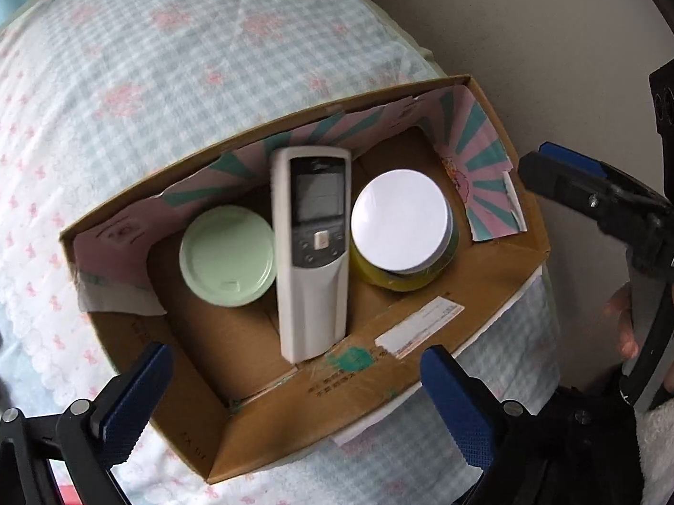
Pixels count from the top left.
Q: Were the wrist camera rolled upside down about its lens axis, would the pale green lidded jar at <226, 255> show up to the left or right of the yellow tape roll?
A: right
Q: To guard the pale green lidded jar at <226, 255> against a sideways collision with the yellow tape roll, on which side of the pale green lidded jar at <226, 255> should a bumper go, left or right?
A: right
